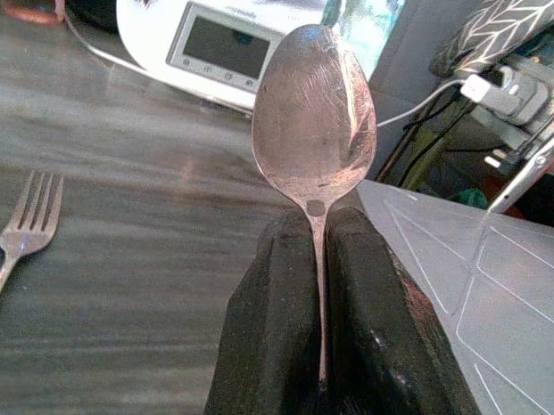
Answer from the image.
**Question:** Guess how far the spot at pixel <157, 305> is from the lens.
[a] 19.7 cm
[b] 10.5 cm
**Answer:** a

**Question:** camera to the spot at pixel <244, 47> distance pls
[a] 85.5 cm
[b] 42.5 cm
**Answer:** b

**Question:** Measure the spot at pixel <244, 47> to the spot at pixel <157, 305>, straight line.
[a] 16.5 cm
[b] 33.6 cm
**Answer:** b

**Question:** I'd like to know how much farther the spot at pixel <175, 117> is than the spot at pixel <387, 275> from where the camera is.
[a] 56.3 cm
[b] 31.8 cm
**Answer:** b

**Question:** Does the spot at pixel <369, 243> sit beyond the 5 cm mark from the camera?
[a] Yes
[b] No
**Answer:** a

**Question:** Estimate the real-world distance between the spot at pixel <216, 285> and the spot at pixel <369, 243>.
[a] 7.8 cm
[b] 16.4 cm
**Answer:** b

**Question:** How far does the spot at pixel <124, 37> lie from the point of view of this shot?
[a] 58.2 cm
[b] 28.8 cm
[c] 41.0 cm
**Answer:** c

**Question:** Give the 3D distance separating the spot at pixel <175, 117> and the spot at pixel <124, 37>.
[a] 12.1 cm
[b] 18.0 cm
**Answer:** a

